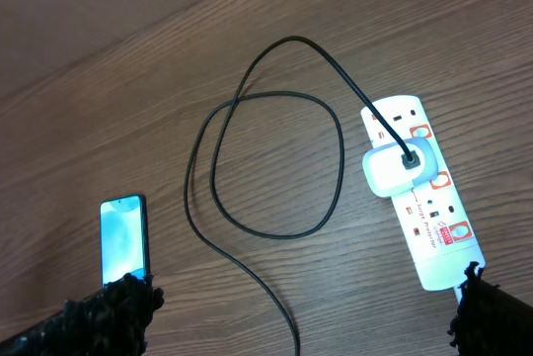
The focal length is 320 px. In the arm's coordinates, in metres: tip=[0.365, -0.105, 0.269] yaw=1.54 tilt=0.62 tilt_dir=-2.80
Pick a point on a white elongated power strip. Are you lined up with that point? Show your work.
White elongated power strip: at (436, 227)
Where the gripper would land, going straight down: (370, 241)
Gap right in the picture ≈ 0.068 m
Gap up in the picture ≈ 0.016 m
Picture right, in the arm's axes = (cos(yaw), sin(yaw)) = (cos(1.54), sin(1.54)) = (0.031, 1.000)
Picture up, in the arm's axes = (-sin(yaw), cos(yaw)) = (-1.000, 0.031)
Move = gap right × picture right + gap up × picture up = 0.068 × (0.031, 1.000) + 0.016 × (-1.000, 0.031) = (-0.014, 0.068) m
Goal = tip + move = (0.365, -0.105) + (-0.014, 0.068) = (0.351, -0.037) m
Length of the move = √((-0.014)² + 0.068²) = 0.069 m
Lined up (within 0.02 m)? 0.069 ≥ 0.02, so no
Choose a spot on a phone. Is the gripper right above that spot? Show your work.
Phone: at (123, 211)
Where the gripper would land, going straight down: (370, 241)
Gap right in the picture ≈ -0.341 m
Gap up in the picture ≈ 0.033 m
Picture right, in the arm's axes = (cos(yaw), sin(yaw)) = (cos(1.54), sin(1.54)) = (0.031, 1.000)
Picture up, in the arm's axes = (-sin(yaw), cos(yaw)) = (-1.000, 0.031)
Move = gap right × picture right + gap up × picture up = -0.341 × (0.031, 1.000) + 0.033 × (-1.000, 0.031) = (-0.044, -0.340) m
Goal = tip + move = (0.365, -0.105) + (-0.044, -0.340) = (0.321, -0.445) m
Length of the move = √((-0.044)² + (-0.340)²) = 0.343 m
Lined up (within 0.02 m)? 0.343 ≥ 0.02, so no
